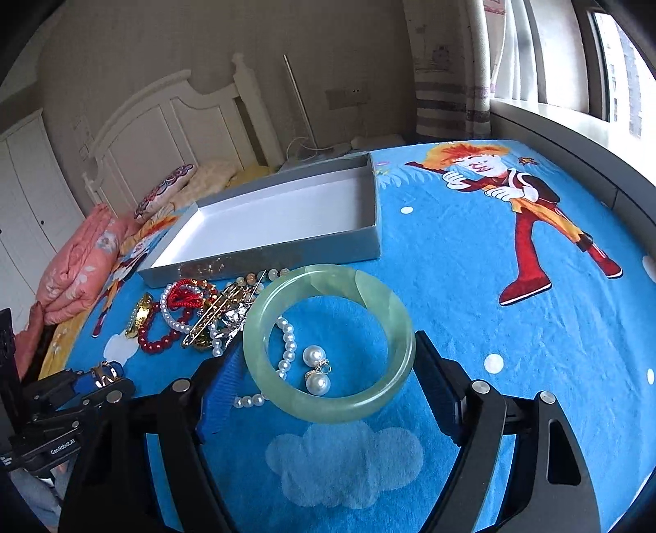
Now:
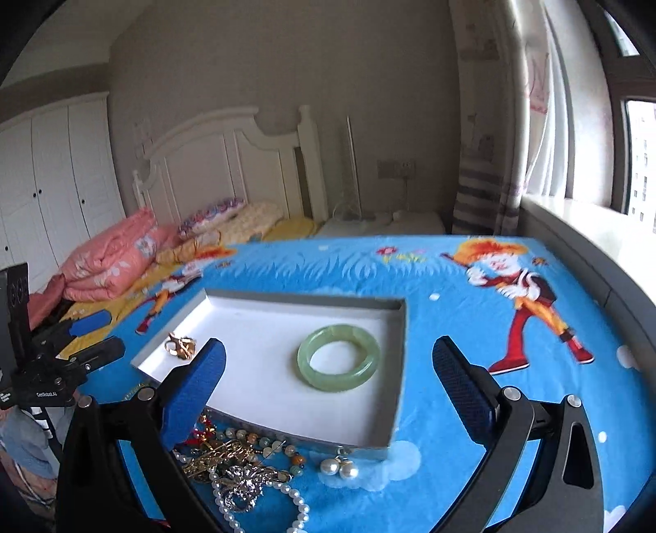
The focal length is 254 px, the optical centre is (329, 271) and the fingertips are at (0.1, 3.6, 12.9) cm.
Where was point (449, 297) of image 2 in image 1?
[427, 207]
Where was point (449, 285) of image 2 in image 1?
[423, 194]
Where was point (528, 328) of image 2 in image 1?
[537, 236]
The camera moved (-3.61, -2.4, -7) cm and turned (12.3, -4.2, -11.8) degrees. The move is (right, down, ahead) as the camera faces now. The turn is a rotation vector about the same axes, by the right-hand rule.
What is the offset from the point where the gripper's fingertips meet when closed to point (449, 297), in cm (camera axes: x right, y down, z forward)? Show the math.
Match in image 1: (427, 207)
Lens distortion: too large to triangulate
Depth: about 30.3 cm
Right of the camera: about 15.6 cm
Down from the camera: about 3.3 cm
From the fingertips = (right, down, depth) - fingertips = (15.6, 3.3, 30.3) - (0.1, 3.6, 12.9) = (15.5, -0.3, 17.4) cm
Would the fingertips close on that exact spot? no
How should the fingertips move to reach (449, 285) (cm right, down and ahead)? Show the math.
Match in image 1: (423, 194)
Lens distortion: too large to triangulate
Depth: about 32.4 cm
Right of the camera: about 16.6 cm
Down from the camera: about 2.0 cm
From the fingertips = (right, down, depth) - fingertips = (16.6, 2.0, 32.4) - (0.1, 3.6, 12.9) = (16.5, -1.6, 19.5) cm
Would the fingertips close on that exact spot? no
